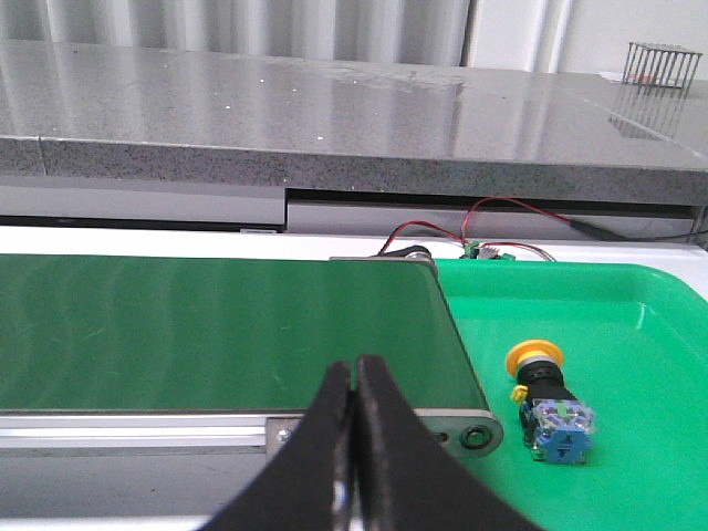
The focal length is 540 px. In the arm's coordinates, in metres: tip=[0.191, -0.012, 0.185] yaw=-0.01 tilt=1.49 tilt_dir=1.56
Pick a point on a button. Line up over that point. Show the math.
Button: at (549, 401)
Going straight down, the gripper lands: below the picture
Gap right in the picture: about 0.115 m
Gap up in the picture: about 0.169 m
Picture right, in the arm's axes = (cos(yaw), sin(yaw)) = (cos(-0.01), sin(-0.01)) = (1.000, -0.010)
Picture up, in the arm's axes = (-sin(yaw), cos(yaw)) = (0.010, 1.000)
Move = gap right * picture right + gap up * picture up = 0.115 * (1.000, -0.010) + 0.169 * (0.010, 1.000) = (0.117, 0.168) m
Goal = tip + move = (0.191, -0.012) + (0.117, 0.168) = (0.308, 0.156) m
Length of the move = sqrt(0.117^2 + 0.168^2) = 0.205 m
Lined up to begin with (within 0.02 m)? 0.205 >= 0.02, so no
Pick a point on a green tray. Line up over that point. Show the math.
Green tray: at (620, 320)
Going straight down, the gripper lands: below the picture
Gap right in the picture: about 0.223 m
Gap up in the picture: about 0.304 m
Picture right, in the arm's axes = (cos(yaw), sin(yaw)) = (cos(-0.01), sin(-0.01)) = (1.000, -0.010)
Picture up, in the arm's axes = (-sin(yaw), cos(yaw)) = (0.010, 1.000)
Move = gap right * picture right + gap up * picture up = 0.223 * (1.000, -0.010) + 0.304 * (0.010, 1.000) = (0.226, 0.302) m
Goal = tip + move = (0.191, -0.012) + (0.226, 0.302) = (0.417, 0.290) m
Length of the move = sqrt(0.226^2 + 0.302^2) = 0.377 m
Lined up to begin with (within 0.02 m)? 0.377 >= 0.02, so no
